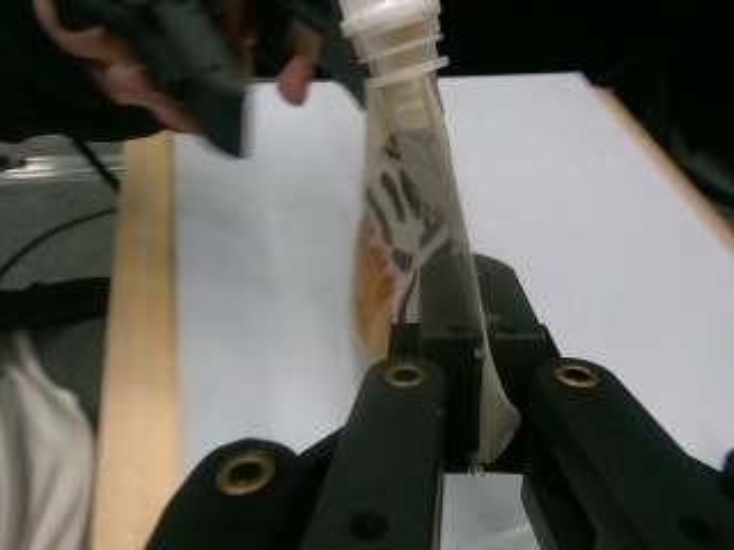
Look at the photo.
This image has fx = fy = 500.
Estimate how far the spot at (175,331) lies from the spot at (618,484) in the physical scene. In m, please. About 0.360 m, straight-line.
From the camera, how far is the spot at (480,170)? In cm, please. Close to 50.3 cm.
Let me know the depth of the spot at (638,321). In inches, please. 15.6 in.
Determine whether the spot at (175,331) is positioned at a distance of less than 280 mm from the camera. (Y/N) N
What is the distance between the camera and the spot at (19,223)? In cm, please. About 125.7 cm from the camera.
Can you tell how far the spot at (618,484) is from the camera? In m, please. It's roughly 0.051 m from the lens.
